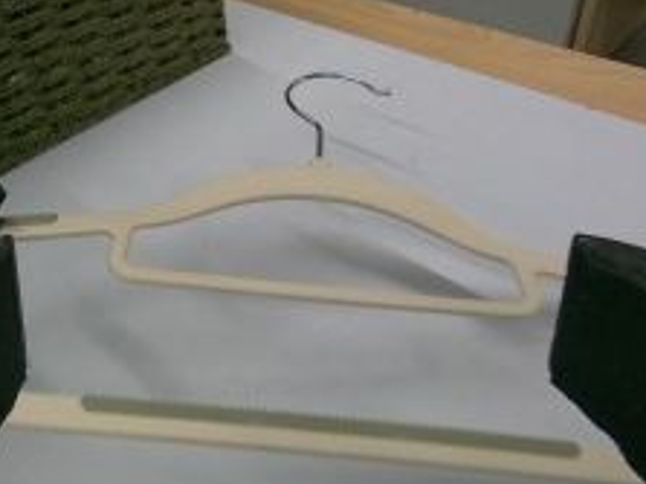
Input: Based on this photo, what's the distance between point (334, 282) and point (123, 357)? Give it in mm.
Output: approx. 95 mm
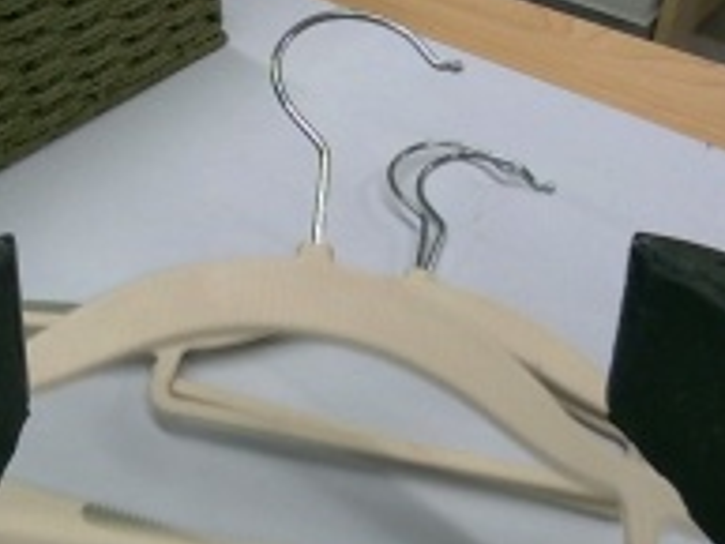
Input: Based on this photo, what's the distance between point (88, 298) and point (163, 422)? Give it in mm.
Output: approx. 63 mm
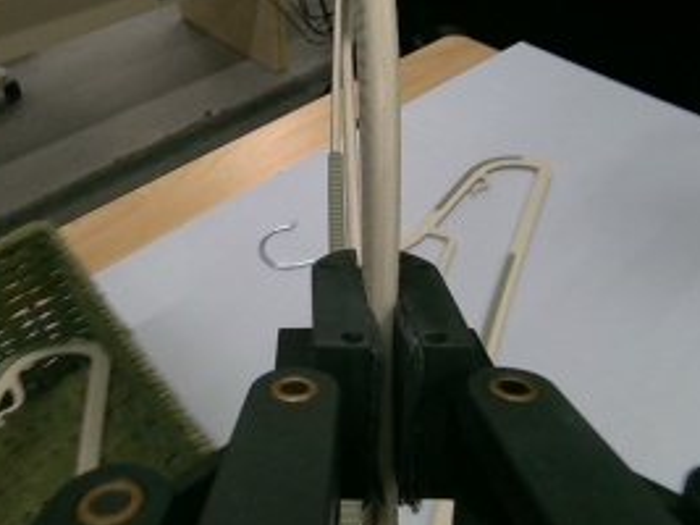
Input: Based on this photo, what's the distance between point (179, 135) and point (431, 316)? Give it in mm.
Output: approx. 1654 mm
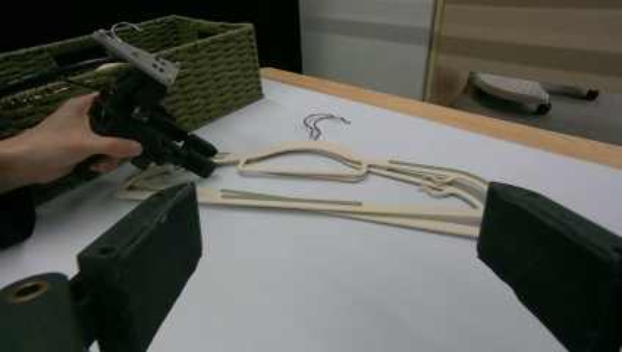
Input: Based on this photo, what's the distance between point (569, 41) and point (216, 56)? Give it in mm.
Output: approx. 1262 mm
